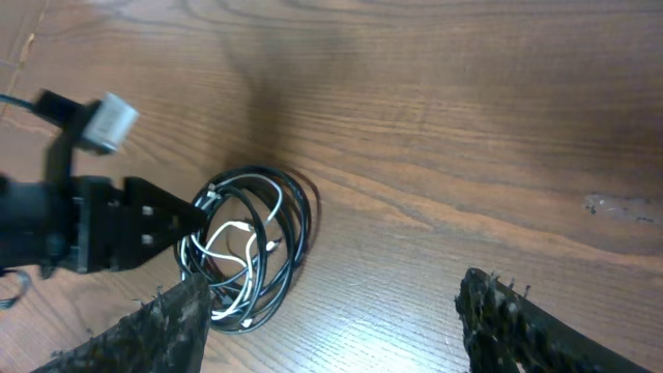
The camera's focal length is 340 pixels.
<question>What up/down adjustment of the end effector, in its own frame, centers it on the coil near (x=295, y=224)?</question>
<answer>down by 105 mm</answer>
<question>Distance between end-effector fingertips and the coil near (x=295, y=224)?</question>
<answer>about 246 mm</answer>
